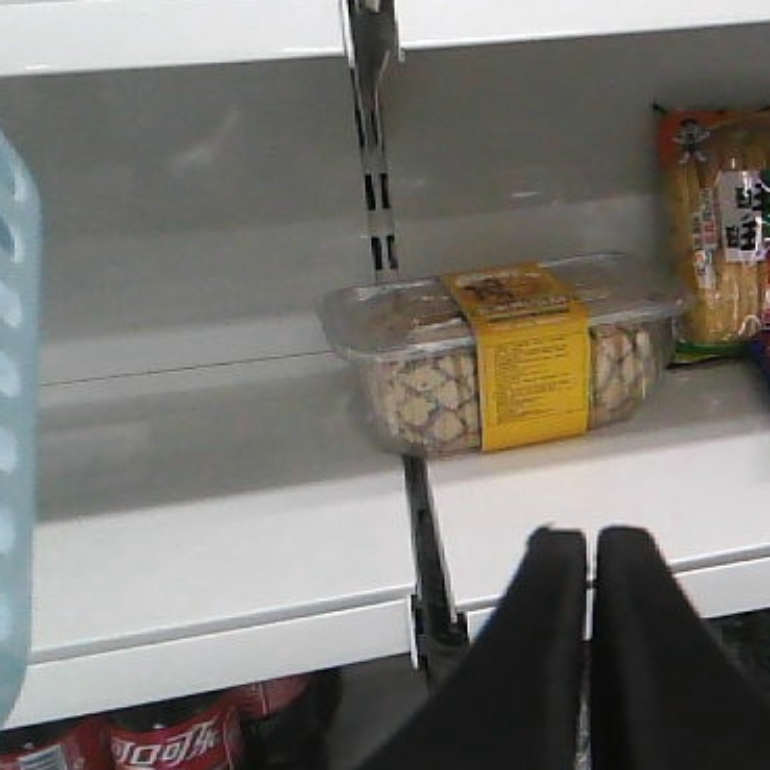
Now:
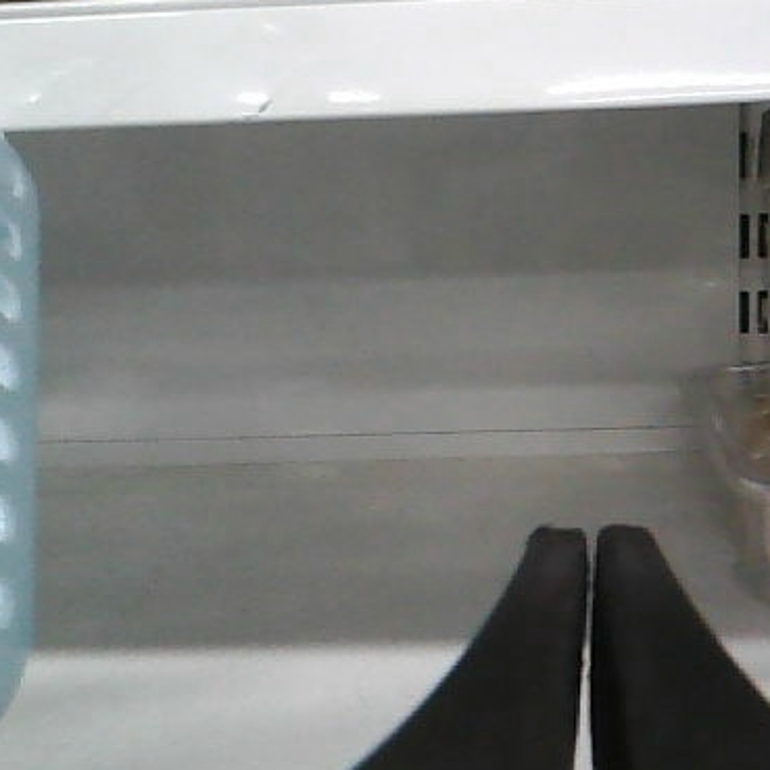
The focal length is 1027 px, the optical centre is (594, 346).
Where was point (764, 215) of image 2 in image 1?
[384, 175]
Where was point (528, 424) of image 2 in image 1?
[205, 358]
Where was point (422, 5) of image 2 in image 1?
[44, 5]
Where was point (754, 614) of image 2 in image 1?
[376, 459]
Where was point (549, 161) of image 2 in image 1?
[199, 136]
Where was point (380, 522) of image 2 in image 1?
[74, 442]
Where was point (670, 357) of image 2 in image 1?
[320, 292]
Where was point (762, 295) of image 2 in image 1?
[389, 238]
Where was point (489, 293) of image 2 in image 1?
[157, 249]
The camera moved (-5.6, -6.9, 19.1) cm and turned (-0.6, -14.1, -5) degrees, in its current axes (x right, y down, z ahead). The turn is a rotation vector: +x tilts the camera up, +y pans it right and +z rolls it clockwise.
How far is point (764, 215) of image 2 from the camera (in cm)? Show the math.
In image 1: (384, 175)
Lens distortion: small
Corrected for the turn = (384, 175) rotated by (0.6, 14.1, 5) degrees = (655, 161)
Disparity in x = 655 - 764 = -109 px
Pixels from centre = 655 - 594 = 61 px
Depth = (focal length * move right - pixels from centre * move ahead) / disparity = (1027 * (-5.6) - 61 * 19.1) / (-109) = (-5751.2 - 1165.1) / (-109) = -6916.3 / (-109) = 63.5 cm
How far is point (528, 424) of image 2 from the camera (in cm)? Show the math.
In image 1: (205, 358)
Lens distortion: small
Corrected for the turn = (205, 358) rotated by (0.6, 14.1, 5) degrees = (475, 325)
Disparity in y = 325 - 424 = -99 px
Pixels from centre = 325 - 346 = -21 px
Depth = (focal length * move down - pixels from centre * move ahead) / disparity = (1027 * (-6.9) - (-21) * 19.1) / (-99) = (-7086.3 - (-401.1)) / (-99) = -6685.2 / (-99) = 67.5 cm
